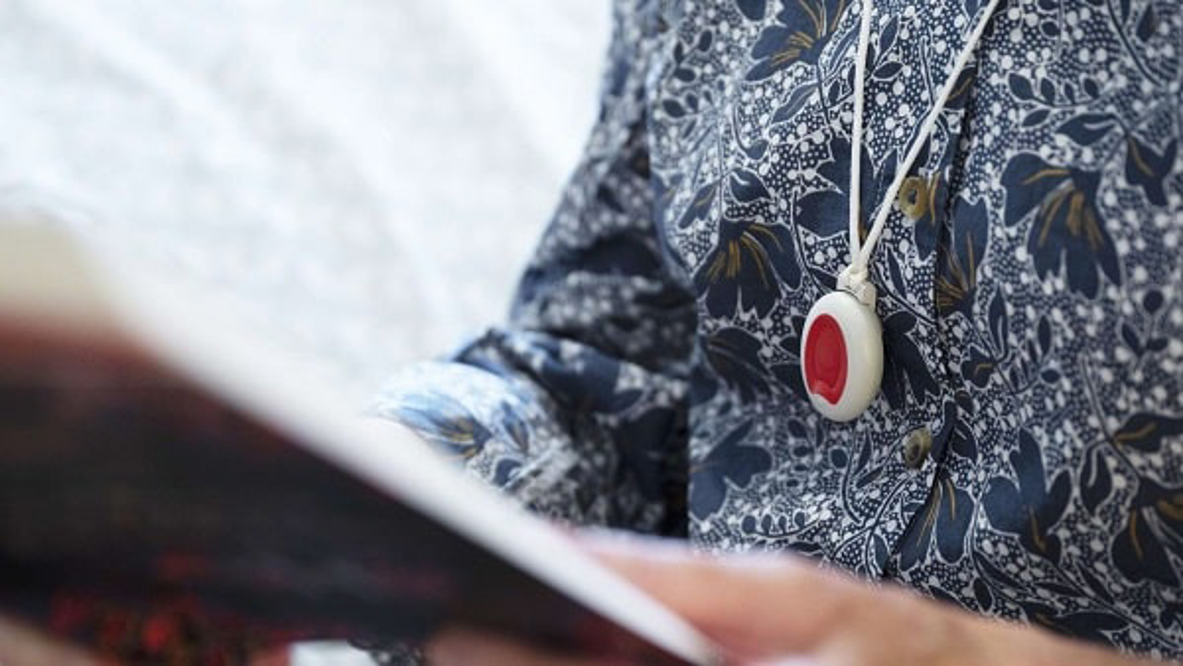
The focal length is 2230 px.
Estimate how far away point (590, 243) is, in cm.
83.0
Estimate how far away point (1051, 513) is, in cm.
64.4
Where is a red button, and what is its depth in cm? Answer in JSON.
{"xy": [825, 359], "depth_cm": 69.8}
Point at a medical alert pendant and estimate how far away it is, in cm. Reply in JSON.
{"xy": [842, 353], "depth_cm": 69.0}
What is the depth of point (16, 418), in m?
0.466
